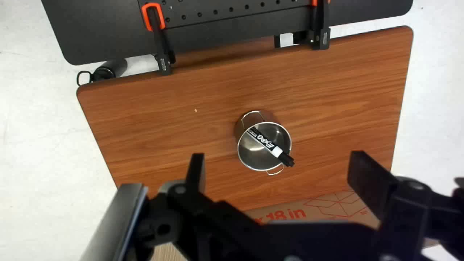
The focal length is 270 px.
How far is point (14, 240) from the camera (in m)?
1.655
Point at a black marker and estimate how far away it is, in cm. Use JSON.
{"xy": [266, 142], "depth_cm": 47.2}
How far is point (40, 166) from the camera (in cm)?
143.6
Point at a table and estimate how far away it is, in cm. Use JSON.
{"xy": [152, 119], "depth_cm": 48.7}
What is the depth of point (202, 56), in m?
0.493
